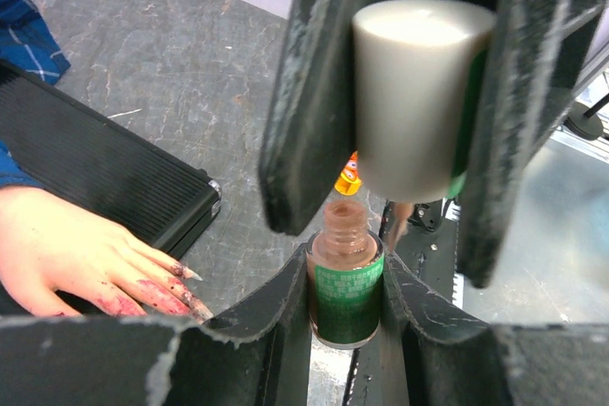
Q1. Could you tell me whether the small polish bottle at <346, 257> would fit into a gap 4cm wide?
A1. Yes

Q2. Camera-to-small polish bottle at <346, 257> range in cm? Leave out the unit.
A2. 10.5

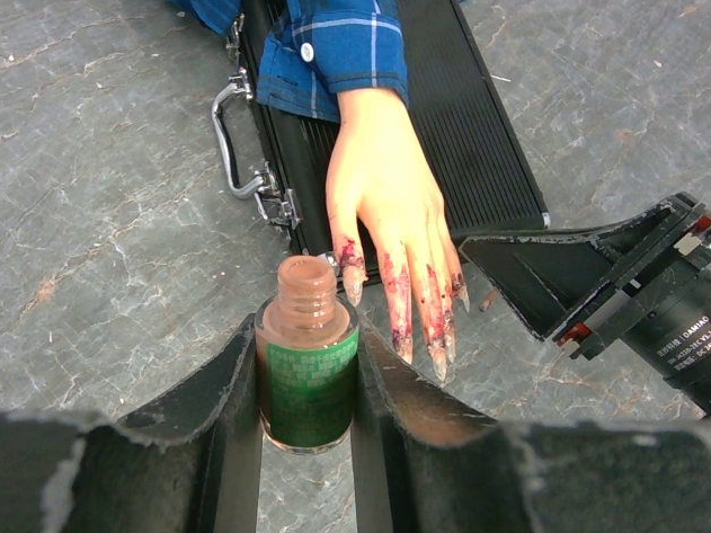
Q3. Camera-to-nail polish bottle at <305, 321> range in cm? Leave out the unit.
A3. 10.5

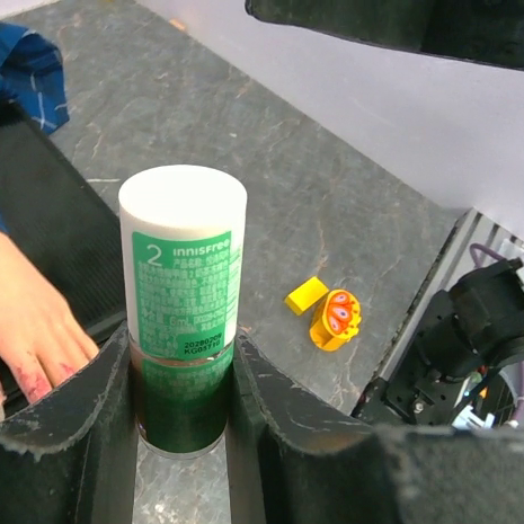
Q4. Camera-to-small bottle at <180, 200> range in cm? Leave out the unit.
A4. 8.6

